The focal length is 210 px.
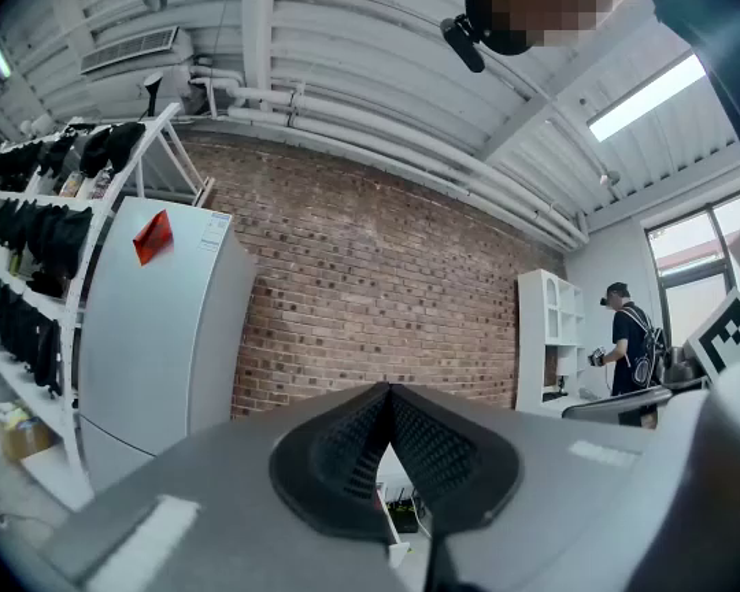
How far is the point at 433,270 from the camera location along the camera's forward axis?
142.4cm

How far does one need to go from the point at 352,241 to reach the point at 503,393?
5.555 feet

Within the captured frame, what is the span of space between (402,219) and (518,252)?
1.31 m

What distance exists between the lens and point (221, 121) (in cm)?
109.9

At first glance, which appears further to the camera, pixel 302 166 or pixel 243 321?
pixel 302 166

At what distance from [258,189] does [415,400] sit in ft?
4.94

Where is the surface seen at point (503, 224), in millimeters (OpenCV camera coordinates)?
(1338, -721, 1761)

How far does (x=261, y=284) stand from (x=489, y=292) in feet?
5.47

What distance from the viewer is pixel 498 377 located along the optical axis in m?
1.44

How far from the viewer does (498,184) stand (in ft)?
4.50

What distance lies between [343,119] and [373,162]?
15.01 inches

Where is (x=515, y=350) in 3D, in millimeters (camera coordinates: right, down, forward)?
(1272, 492, 1542)

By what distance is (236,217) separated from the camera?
3.644ft

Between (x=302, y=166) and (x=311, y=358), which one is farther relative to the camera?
(x=302, y=166)

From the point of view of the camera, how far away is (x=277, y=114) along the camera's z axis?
1014mm

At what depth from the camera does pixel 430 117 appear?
1217mm

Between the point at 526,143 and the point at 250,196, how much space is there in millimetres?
2155

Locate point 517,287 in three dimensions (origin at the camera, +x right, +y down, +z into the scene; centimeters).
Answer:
(137.5, -7.3, 166.1)

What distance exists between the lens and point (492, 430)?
0.200 feet

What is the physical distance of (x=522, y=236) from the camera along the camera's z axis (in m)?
1.83

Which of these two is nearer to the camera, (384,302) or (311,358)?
(311,358)

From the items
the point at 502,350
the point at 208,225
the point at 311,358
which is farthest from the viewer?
the point at 502,350

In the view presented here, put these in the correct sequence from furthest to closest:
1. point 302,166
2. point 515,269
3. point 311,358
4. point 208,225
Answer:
point 515,269
point 302,166
point 311,358
point 208,225
